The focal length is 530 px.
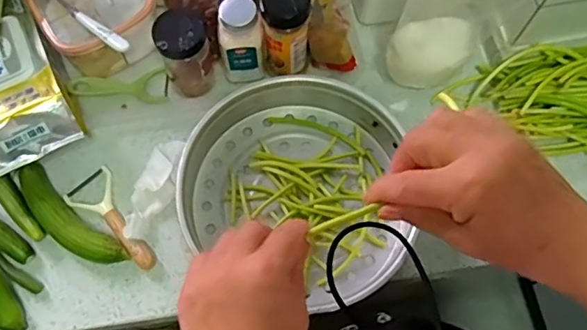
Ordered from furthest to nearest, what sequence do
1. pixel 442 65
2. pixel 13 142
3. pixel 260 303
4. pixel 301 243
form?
pixel 442 65 > pixel 13 142 > pixel 301 243 > pixel 260 303

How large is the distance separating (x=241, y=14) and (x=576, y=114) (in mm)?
396

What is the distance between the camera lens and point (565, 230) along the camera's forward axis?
301 millimetres

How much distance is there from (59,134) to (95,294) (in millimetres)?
183

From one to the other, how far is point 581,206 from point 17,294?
550mm

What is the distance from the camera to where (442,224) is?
0.325 m

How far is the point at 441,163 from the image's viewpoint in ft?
1.046

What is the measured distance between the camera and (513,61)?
2.166 feet

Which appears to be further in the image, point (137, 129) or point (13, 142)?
point (137, 129)

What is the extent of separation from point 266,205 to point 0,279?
0.985 ft

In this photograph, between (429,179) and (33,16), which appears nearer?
(429,179)

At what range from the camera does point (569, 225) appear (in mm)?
302

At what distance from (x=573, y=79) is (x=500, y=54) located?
84 mm

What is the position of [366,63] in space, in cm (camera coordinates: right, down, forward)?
(9.1, -12.9, 67.7)

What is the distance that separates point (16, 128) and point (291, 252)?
0.376 m

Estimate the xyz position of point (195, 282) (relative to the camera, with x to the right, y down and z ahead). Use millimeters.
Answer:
(-61, 73, 326)

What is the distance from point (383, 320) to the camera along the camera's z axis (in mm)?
482

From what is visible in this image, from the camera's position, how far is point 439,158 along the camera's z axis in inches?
12.56

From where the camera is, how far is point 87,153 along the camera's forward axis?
2.081ft

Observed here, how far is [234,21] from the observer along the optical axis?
1.872 feet

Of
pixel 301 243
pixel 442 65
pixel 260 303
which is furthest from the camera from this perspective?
pixel 442 65

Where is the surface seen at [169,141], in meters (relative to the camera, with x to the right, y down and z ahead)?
(-0.154, -0.029, 0.643)

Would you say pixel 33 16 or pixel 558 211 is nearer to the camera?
pixel 558 211
